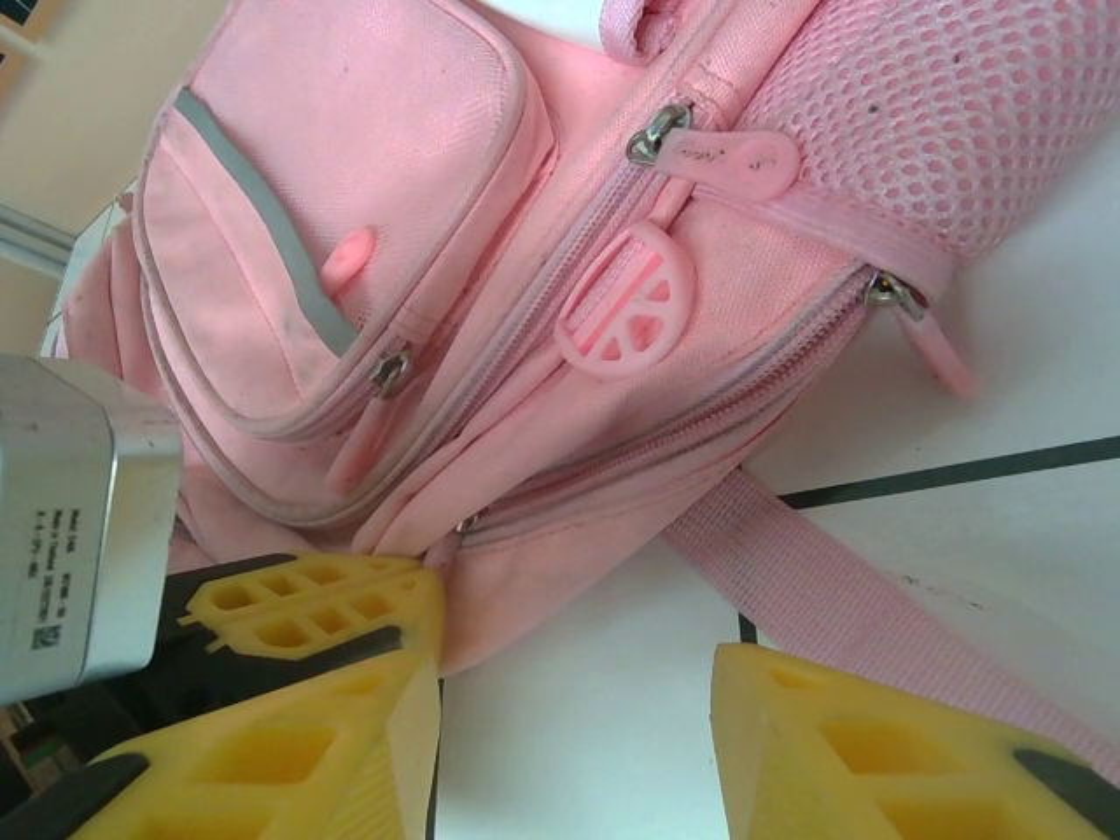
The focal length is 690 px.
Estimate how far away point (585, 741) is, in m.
0.172
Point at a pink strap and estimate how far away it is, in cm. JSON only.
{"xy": [636, 27], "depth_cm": 16.4}
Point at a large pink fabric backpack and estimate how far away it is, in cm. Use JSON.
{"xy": [473, 289], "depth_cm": 19.2}
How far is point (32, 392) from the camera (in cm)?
9.6
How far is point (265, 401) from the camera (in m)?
0.210
